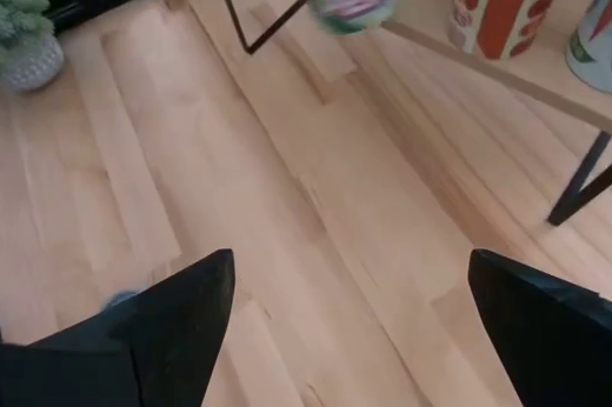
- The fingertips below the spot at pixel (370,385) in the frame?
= Nope
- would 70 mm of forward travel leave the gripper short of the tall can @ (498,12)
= Yep
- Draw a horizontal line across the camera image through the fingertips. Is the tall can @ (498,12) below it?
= Nope
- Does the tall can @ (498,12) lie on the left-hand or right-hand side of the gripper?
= right
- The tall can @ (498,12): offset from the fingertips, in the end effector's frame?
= Right: 97 mm, up: 80 mm, forward: 162 mm
